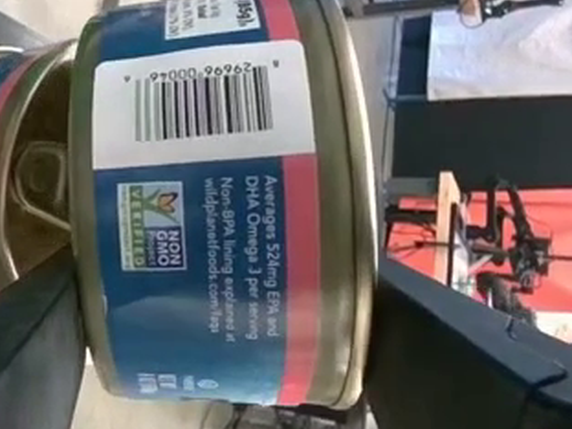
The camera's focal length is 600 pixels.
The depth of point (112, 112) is 3.5 inches.
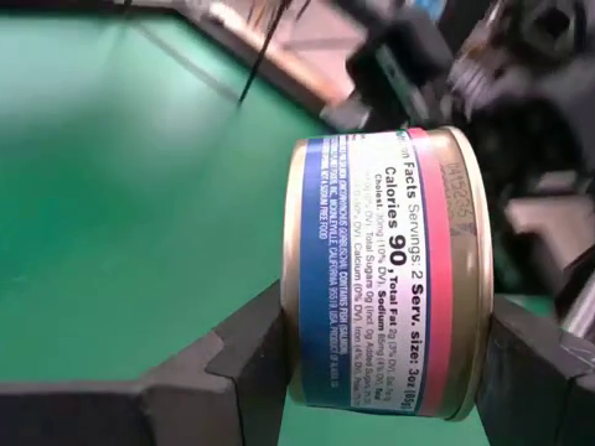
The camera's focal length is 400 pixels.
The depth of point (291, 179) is 3.7 inches.
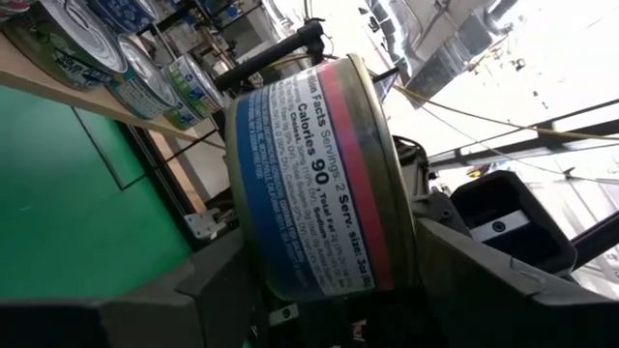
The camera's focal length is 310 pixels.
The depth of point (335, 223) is 3.3 inches.
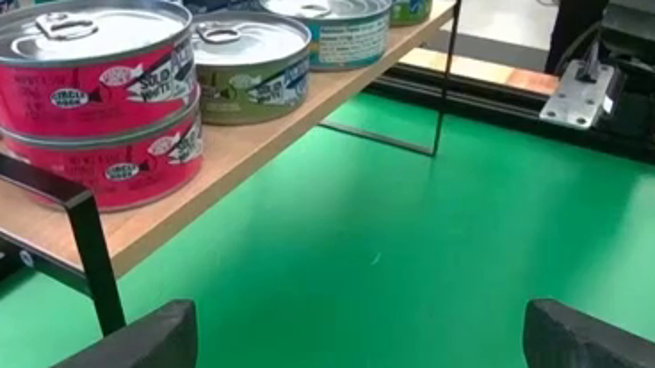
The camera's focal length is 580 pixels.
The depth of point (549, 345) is 3.8 inches.
